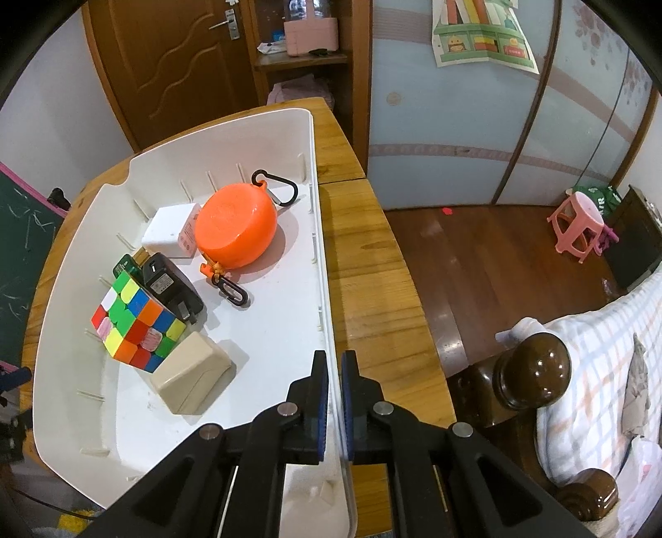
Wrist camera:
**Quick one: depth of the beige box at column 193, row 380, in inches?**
5.5 in or so.

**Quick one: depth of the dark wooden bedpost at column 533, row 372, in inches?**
10.0 in or so.

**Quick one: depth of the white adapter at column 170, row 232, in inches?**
7.9 in or so.

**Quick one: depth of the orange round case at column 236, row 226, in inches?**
7.1 in or so.

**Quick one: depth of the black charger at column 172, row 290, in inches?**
6.3 in or so.

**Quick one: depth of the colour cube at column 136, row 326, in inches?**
5.4 in or so.

